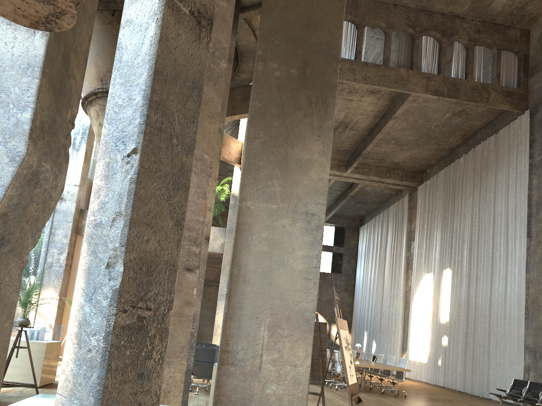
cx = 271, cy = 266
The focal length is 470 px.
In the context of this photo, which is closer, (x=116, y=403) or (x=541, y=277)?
(x=116, y=403)

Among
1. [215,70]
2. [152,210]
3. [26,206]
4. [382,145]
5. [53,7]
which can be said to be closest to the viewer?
[152,210]

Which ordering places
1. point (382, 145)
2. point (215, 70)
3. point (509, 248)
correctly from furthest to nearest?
point (382, 145) → point (509, 248) → point (215, 70)

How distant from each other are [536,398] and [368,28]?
14884mm

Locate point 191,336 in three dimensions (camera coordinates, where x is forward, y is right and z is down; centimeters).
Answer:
(660, -112, 100)

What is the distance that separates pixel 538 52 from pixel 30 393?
52.4 feet

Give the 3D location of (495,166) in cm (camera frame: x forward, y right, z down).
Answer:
(1518, 731, -324)

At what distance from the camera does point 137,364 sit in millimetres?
1942

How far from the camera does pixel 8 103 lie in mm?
5285

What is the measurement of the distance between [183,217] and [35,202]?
460cm

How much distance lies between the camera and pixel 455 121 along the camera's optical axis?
53.8 ft

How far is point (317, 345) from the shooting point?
7630 mm

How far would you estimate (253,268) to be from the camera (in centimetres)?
559

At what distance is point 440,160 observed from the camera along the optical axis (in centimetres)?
1981

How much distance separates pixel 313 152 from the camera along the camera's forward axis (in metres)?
5.88

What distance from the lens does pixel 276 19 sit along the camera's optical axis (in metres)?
6.06

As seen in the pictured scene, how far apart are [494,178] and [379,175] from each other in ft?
21.7

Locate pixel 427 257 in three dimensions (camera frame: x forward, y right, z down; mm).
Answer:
(19348, 6528, -338)

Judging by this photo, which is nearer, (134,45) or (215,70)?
(134,45)

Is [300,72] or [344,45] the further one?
[344,45]

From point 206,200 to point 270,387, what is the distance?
227cm

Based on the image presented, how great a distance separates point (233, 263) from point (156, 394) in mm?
3600

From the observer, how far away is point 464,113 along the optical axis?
1581 cm
